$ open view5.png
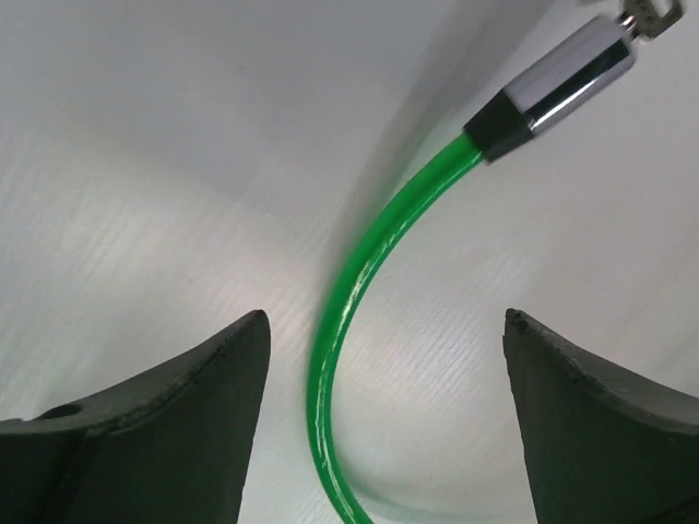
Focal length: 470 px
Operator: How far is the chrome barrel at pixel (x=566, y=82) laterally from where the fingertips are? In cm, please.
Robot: Right by 5.9cm
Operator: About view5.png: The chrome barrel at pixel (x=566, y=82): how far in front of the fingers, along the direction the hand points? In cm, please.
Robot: 6.2cm
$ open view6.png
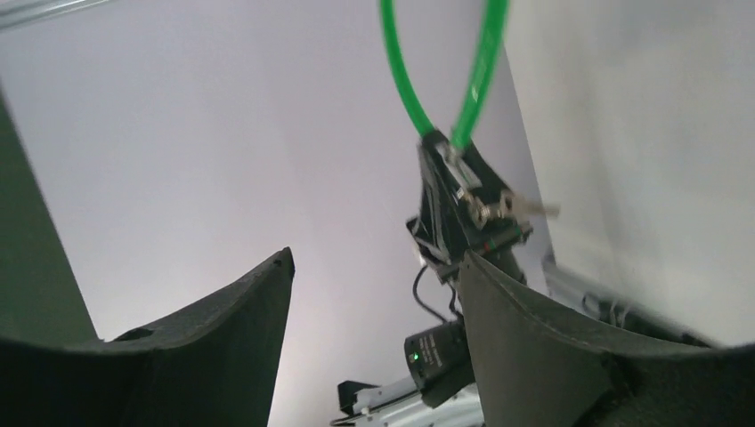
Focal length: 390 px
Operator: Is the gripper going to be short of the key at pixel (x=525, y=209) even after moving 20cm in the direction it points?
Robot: No
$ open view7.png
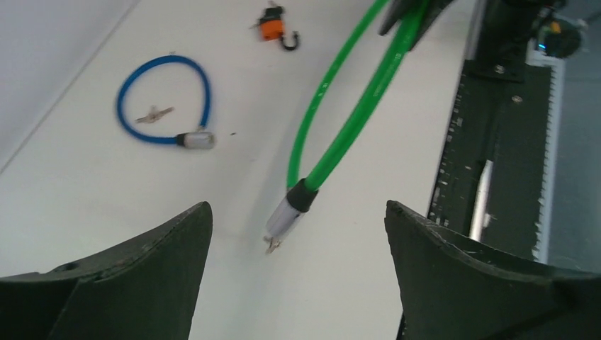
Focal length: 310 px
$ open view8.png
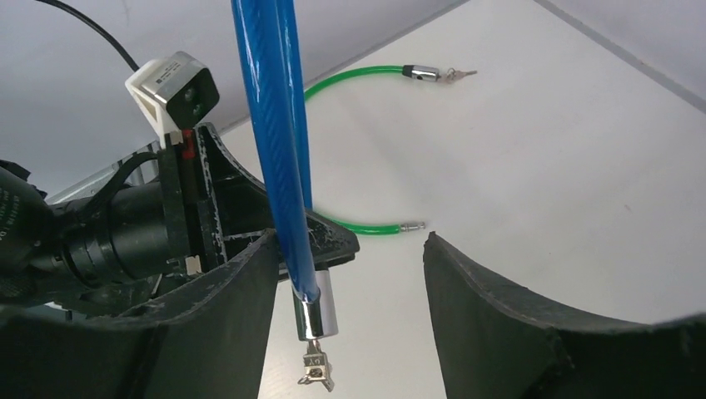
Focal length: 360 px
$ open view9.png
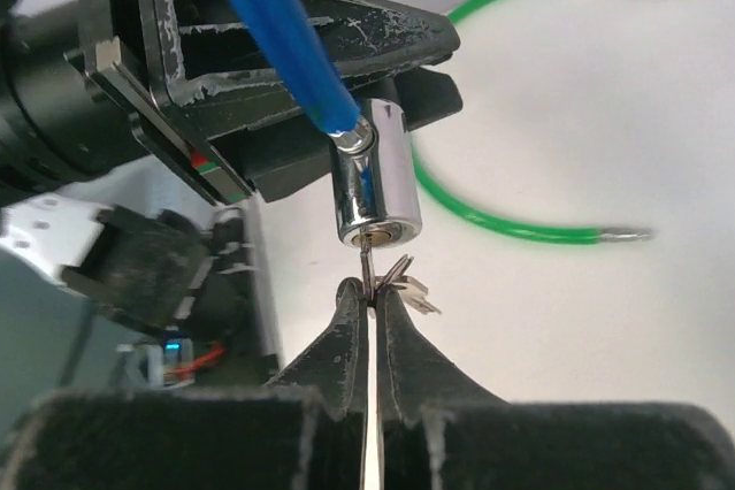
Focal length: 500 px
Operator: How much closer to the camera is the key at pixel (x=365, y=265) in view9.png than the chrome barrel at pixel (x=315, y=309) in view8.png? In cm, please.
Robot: 7.0cm
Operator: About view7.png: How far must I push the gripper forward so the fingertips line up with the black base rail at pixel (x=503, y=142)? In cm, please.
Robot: 20.7cm
